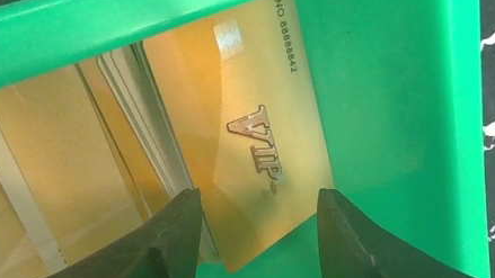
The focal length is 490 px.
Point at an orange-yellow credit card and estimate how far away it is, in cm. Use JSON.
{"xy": [229, 62], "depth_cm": 14.8}
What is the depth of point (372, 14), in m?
0.12
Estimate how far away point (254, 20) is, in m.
0.15
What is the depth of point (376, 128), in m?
0.14
